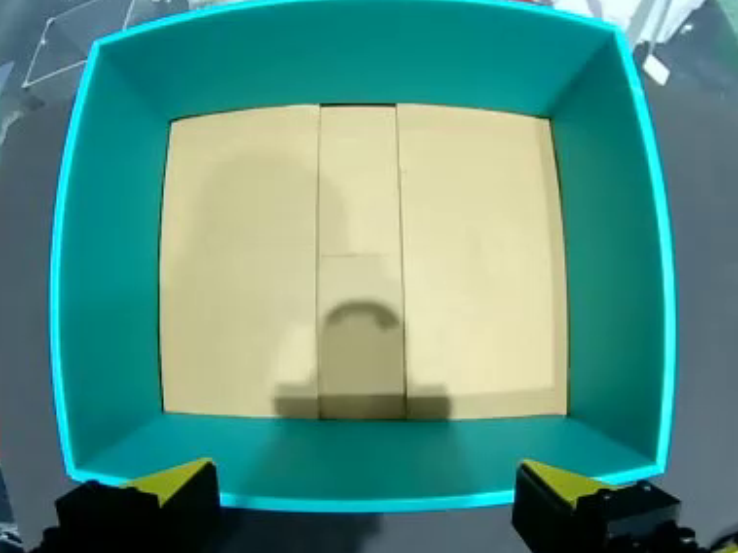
### Tell me the distance from the viewpoint to pixel column 308, row 207.
Around 33.4 cm

### What's the z-distance of pixel column 515, row 123 from the camera?
Around 34.2 cm

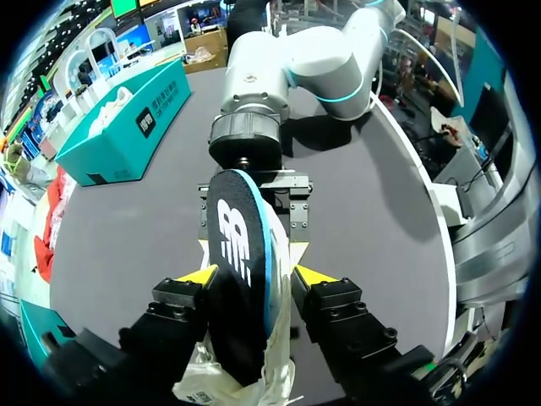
### Tell me the distance from the viewpoint to pixel column 408, row 166.
Around 29.6 cm

### What's the z-distance of pixel column 360, row 274 from the camera?
Around 20.6 cm

